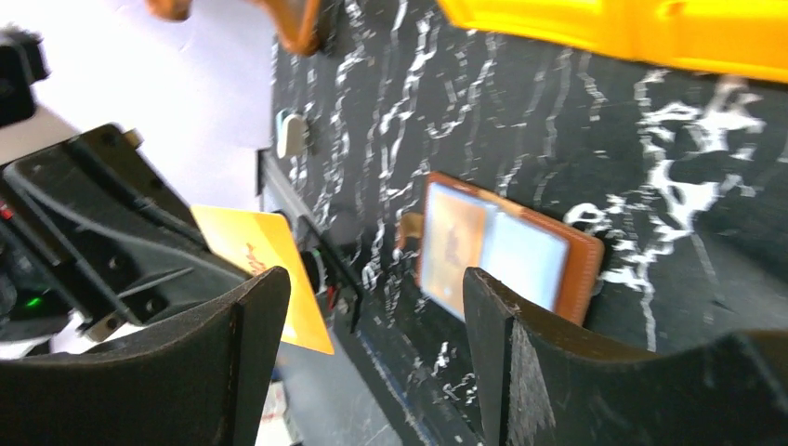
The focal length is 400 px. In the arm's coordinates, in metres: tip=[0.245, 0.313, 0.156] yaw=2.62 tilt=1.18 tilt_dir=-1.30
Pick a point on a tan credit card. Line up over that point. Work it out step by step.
Tan credit card: at (247, 236)
Going straight down, the gripper lands at: (582, 238)
Offset right in the image: about -0.050 m
Offset up in the image: about 0.009 m
Image right, in the arm's axes = (cos(yaw), sin(yaw)) = (cos(2.62), sin(2.62)) = (-0.867, 0.498)
Image up, in the arm's axes = (-sin(yaw), cos(yaw)) = (-0.498, -0.867)
Move = offset right * image right + offset up * image up = -0.050 * (-0.867, 0.498) + 0.009 * (-0.498, -0.867) = (0.039, -0.033) m
Target = tip + move = (0.245, 0.313) + (0.039, -0.033) = (0.284, 0.280) m
Distance to move = sqrt(0.039^2 + (-0.033)^2) = 0.051 m
Lined up to begin with (within 0.02 m)? 0.051 >= 0.02, so no
